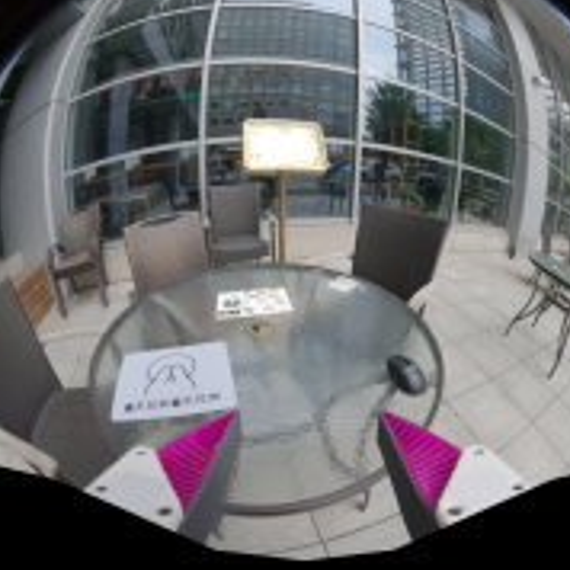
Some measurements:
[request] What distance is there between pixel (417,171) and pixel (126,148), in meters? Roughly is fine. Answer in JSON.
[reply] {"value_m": 3.81}
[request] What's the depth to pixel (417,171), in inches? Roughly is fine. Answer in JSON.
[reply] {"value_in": 134}
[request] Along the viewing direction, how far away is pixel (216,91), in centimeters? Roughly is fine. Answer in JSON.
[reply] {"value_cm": 248}
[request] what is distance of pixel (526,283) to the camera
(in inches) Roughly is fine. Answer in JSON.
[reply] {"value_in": 111}
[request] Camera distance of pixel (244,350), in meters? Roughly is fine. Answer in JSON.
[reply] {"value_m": 0.63}
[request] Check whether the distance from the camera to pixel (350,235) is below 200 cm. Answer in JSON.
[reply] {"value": false}
